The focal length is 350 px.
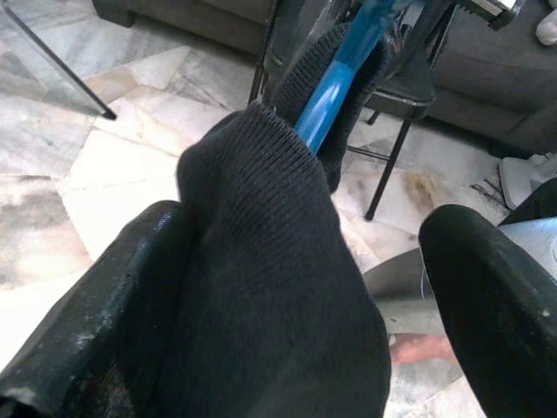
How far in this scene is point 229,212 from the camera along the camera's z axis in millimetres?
83

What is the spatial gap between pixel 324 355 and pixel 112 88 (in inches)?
46.30

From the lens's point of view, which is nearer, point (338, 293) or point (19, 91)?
point (338, 293)

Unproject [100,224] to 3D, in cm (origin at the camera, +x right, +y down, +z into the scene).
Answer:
(-42.5, 3.1, 82.0)

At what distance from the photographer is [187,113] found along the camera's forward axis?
41.82 inches

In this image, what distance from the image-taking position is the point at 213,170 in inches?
3.37

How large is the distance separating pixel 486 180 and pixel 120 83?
4.092 ft

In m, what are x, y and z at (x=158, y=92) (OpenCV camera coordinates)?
(-0.379, -0.373, 1.085)

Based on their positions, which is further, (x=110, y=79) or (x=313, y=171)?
(x=110, y=79)

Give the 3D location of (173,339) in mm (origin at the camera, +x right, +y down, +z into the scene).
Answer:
(-24, 29, 79)

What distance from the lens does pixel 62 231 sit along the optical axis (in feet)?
2.595

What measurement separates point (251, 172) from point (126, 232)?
30mm

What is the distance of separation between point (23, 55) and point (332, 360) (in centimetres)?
135.1

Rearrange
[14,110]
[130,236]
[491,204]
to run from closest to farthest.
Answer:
[130,236] → [14,110] → [491,204]

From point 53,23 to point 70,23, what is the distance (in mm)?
49

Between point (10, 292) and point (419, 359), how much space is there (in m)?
0.850

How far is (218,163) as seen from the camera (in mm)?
84

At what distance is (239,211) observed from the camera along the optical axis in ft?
0.265

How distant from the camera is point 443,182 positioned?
1128 mm

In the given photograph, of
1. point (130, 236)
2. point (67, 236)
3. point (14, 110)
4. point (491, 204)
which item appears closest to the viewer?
point (130, 236)

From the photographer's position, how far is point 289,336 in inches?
3.00

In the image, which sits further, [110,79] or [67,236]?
[110,79]

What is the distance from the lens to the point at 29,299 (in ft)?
2.300
